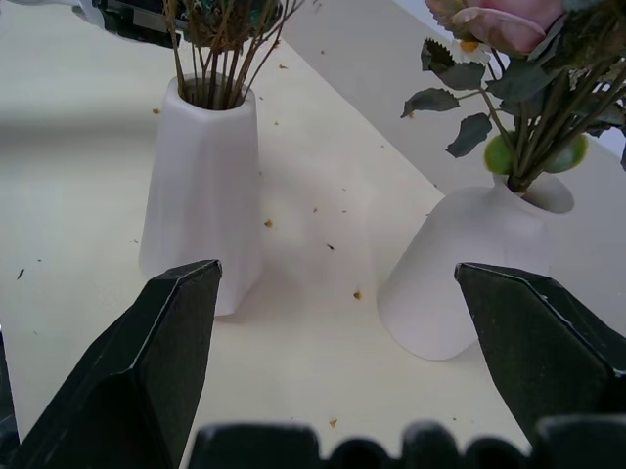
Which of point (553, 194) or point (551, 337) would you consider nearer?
point (551, 337)

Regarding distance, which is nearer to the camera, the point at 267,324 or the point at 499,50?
the point at 499,50

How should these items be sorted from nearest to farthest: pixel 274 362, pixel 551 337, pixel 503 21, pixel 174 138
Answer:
pixel 551 337 → pixel 503 21 → pixel 174 138 → pixel 274 362

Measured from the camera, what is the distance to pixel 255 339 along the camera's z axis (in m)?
0.250

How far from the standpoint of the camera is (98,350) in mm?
61

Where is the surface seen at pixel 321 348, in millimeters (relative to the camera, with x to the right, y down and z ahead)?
(8, 77, 260)

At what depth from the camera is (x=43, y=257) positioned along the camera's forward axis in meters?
0.249

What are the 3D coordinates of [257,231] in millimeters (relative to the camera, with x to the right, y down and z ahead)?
(-30, -2, 226)

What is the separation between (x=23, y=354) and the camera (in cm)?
20.8

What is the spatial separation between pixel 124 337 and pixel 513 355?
0.074 m

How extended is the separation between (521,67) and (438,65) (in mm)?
29

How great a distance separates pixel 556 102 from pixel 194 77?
0.158 metres

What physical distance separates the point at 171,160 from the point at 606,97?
0.183m

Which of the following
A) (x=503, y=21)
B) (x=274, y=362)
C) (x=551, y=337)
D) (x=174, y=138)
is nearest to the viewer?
(x=551, y=337)

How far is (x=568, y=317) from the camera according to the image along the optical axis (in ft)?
0.218

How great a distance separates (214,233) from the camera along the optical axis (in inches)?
8.02

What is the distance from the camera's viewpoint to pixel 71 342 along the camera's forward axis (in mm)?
219

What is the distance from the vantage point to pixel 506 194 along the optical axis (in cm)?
20.0

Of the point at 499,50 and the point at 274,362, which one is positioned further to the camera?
the point at 274,362

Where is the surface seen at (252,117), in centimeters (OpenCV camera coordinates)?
(-2.6, -5.4, 17.9)

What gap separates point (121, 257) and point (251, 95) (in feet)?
0.501

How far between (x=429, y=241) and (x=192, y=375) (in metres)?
0.186

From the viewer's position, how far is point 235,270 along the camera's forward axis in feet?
0.747
